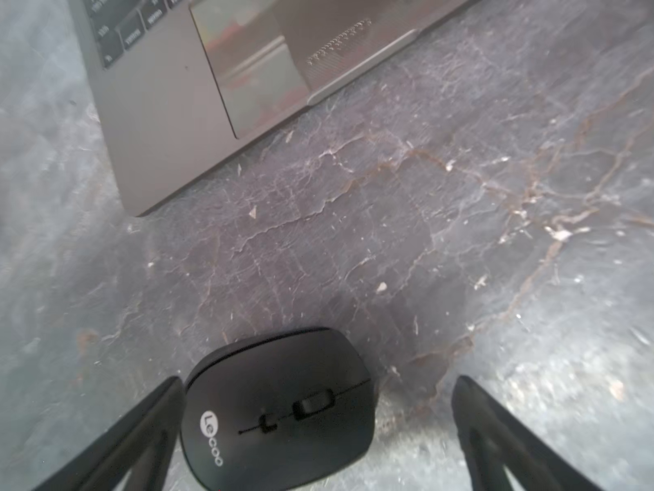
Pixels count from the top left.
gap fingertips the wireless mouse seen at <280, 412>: 2.6 cm
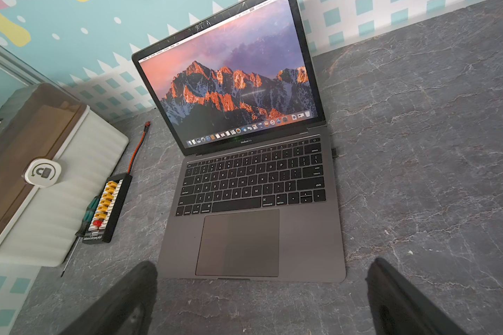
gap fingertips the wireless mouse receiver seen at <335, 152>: 29.5 cm
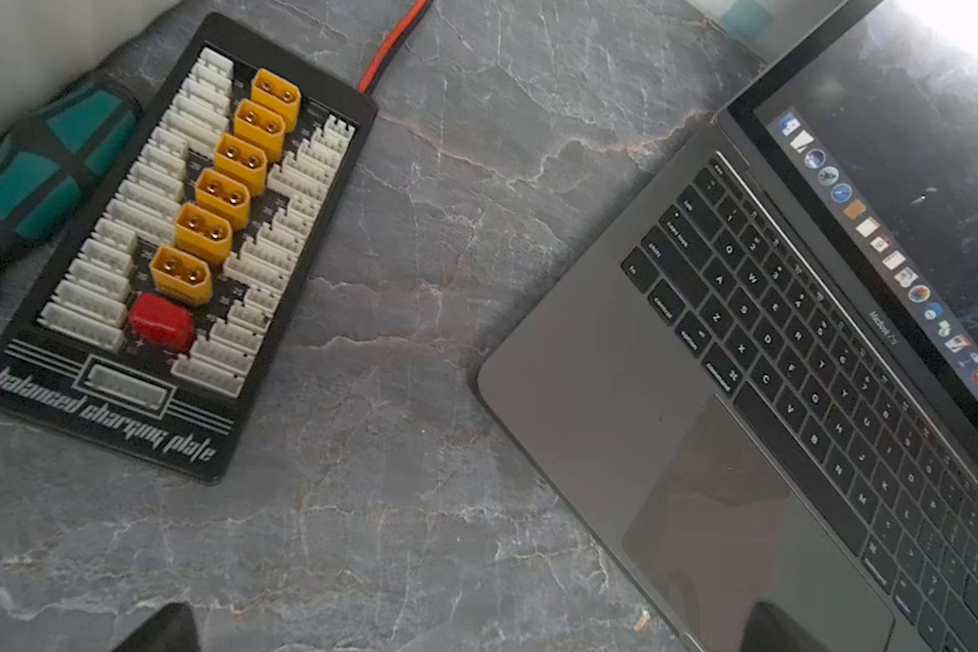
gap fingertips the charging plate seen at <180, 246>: 13.7 cm
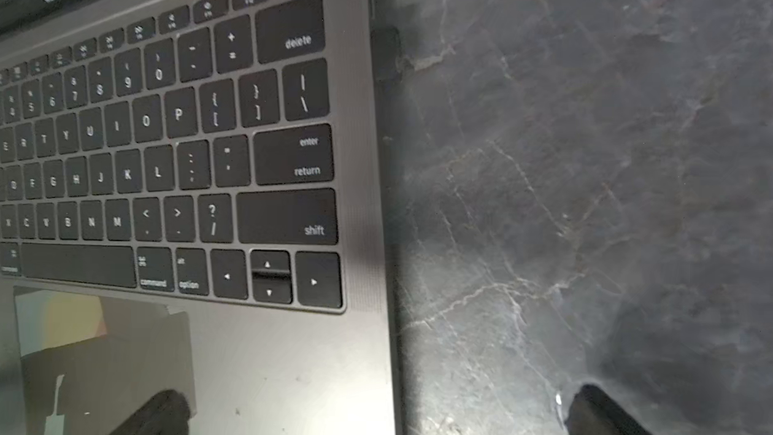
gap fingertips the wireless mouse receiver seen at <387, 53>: 9.4 cm
